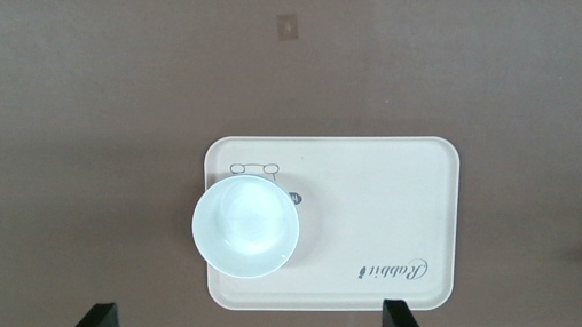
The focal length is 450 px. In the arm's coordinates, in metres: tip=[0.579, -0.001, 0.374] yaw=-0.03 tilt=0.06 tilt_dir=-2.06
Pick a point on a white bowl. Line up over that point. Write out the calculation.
White bowl: pixel (245, 216)
Spot straight below the gripper: (281, 149)
Offset right in the image ≈ -0.044 m
Offset up in the image ≈ -0.079 m
Image right, in the arm's axes = (cos(yaw), sin(yaw)) = (cos(-0.03), sin(-0.03)) = (1.000, -0.030)
Image up, in the arm's axes = (-sin(yaw), cos(yaw)) = (0.030, 1.000)
Move = offset right · image right + offset up · image up = -0.044 · (1.000, -0.030) + (-0.079) · (0.030, 1.000) = (-0.046, -0.078) m
Goal = tip + move = (0.579, -0.001) + (-0.046, -0.078) = (0.533, -0.079) m
Length of the move = √((-0.046)² + (-0.078)²) = 0.091 m
Lined up before the move (within 0.02 m)? 0.091 ≥ 0.02, so no
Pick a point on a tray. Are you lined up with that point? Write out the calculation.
Tray: pixel (375, 199)
Spot straight below the gripper: (281, 149)
Offset right in the image ≈ 0.114 m
Offset up in the image ≈ -0.064 m
Image right, in the arm's axes = (cos(yaw), sin(yaw)) = (cos(-0.03), sin(-0.03)) = (1.000, -0.030)
Image up, in the arm's axes = (-sin(yaw), cos(yaw)) = (0.030, 1.000)
Move = offset right · image right + offset up · image up = 0.114 · (1.000, -0.030) + (-0.064) · (0.030, 1.000) = (0.112, -0.067) m
Goal = tip + move = (0.579, -0.001) + (0.112, -0.067) = (0.691, -0.068) m
Length of the move = √(0.112² + (-0.067)²) = 0.131 m
Lined up (within 0.02 m)? 0.131 ≥ 0.02, so no
